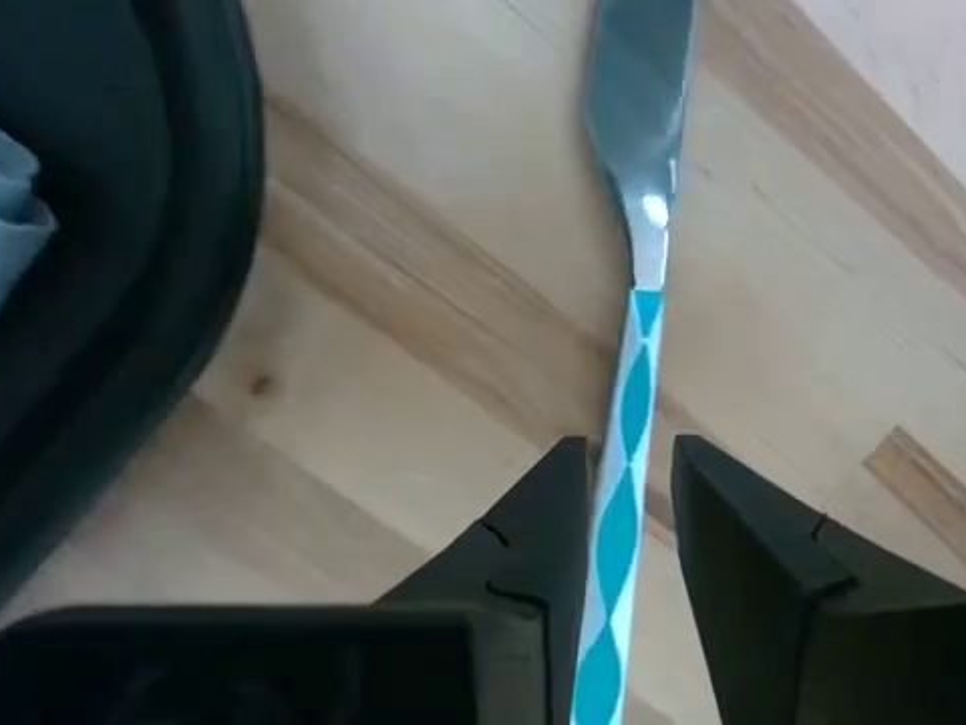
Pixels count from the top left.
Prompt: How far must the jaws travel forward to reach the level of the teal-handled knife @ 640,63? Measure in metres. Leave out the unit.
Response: 0.04

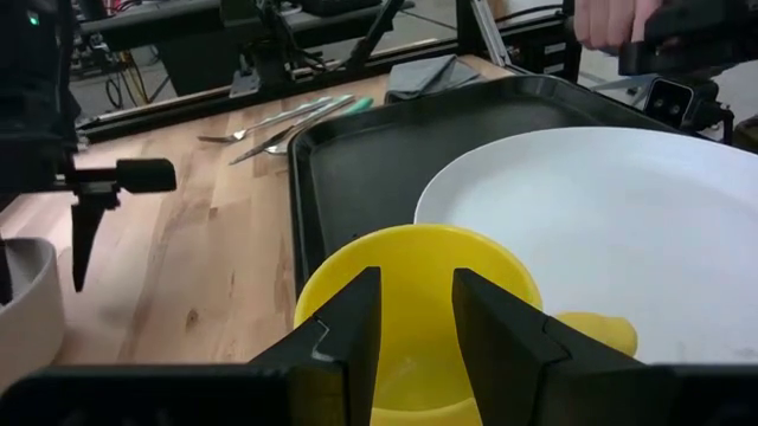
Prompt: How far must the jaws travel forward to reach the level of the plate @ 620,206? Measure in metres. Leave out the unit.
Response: 0.18

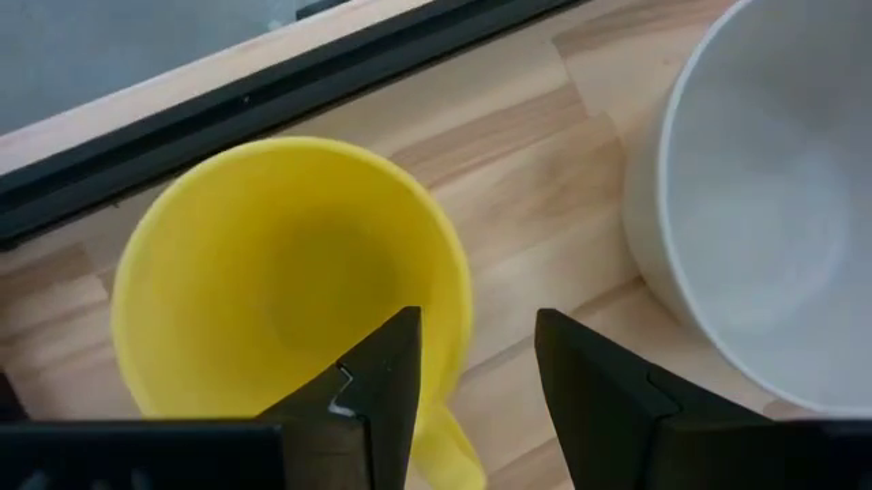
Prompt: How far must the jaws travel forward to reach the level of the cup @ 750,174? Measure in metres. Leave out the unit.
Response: 0.13

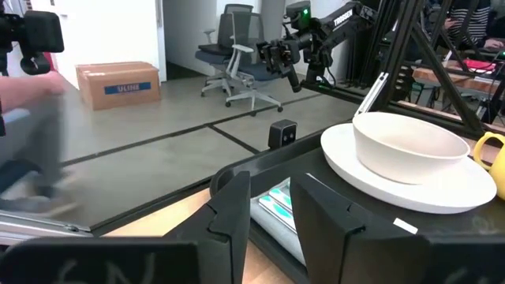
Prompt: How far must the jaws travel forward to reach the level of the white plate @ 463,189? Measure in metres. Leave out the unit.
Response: 0.23

